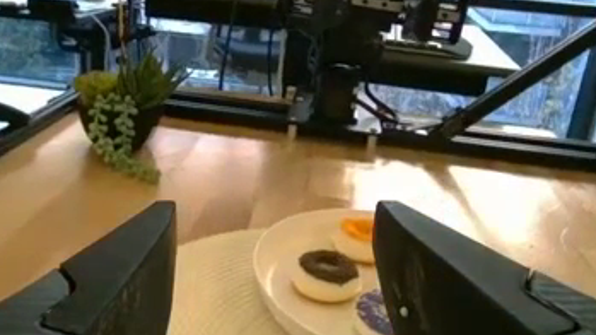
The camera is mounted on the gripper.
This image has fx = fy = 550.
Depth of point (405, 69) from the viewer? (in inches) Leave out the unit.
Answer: 42.0
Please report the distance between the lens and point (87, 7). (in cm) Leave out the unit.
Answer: 206.2
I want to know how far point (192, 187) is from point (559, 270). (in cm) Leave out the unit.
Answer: 34.7
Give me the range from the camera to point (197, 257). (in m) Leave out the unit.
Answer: 0.446
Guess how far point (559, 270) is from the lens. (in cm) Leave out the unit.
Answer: 51.5
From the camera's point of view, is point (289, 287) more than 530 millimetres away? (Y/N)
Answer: N.
